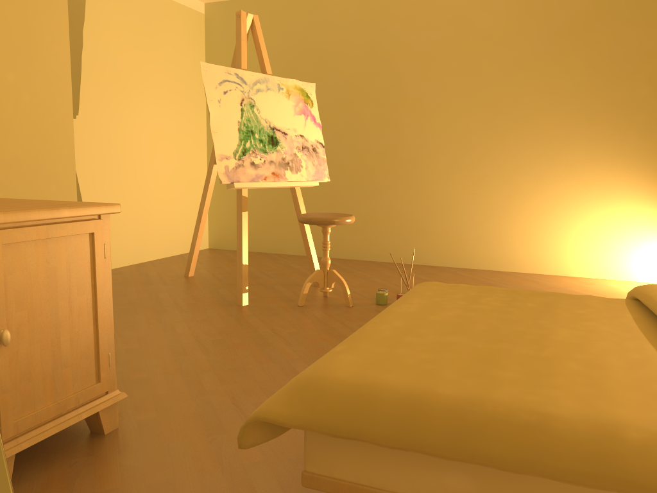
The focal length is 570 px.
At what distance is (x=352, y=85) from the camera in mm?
5043

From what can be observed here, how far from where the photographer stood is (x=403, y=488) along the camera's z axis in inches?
43.6

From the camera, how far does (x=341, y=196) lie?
5.21 meters

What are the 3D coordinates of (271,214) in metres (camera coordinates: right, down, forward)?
(-0.56, -0.31, 5.52)

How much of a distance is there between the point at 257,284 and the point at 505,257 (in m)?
2.08

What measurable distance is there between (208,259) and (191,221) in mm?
605

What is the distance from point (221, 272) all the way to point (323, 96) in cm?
187

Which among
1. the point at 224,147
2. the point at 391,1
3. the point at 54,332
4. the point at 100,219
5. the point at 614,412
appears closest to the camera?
the point at 614,412

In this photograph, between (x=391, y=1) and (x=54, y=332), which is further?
(x=391, y=1)

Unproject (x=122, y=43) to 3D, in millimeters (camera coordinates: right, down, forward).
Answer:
(-1649, -1628, 4562)

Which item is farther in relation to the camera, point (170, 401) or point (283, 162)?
point (283, 162)

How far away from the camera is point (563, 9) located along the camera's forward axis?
170 inches

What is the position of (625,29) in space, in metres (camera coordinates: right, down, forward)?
(2.19, -1.59, 4.19)

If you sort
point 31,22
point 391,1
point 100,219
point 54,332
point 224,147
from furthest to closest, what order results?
point 391,1 → point 224,147 → point 31,22 → point 100,219 → point 54,332

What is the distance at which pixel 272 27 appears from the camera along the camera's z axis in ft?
17.3

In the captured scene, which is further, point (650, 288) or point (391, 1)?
point (391, 1)

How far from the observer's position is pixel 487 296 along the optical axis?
1.86 metres

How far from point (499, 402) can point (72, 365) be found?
1.21 metres

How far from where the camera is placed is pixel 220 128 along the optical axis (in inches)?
133

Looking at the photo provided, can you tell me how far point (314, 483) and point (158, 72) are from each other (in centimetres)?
454

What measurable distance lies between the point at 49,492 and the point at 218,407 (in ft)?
2.06

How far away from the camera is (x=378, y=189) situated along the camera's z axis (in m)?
5.06

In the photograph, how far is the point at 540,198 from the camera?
455 cm
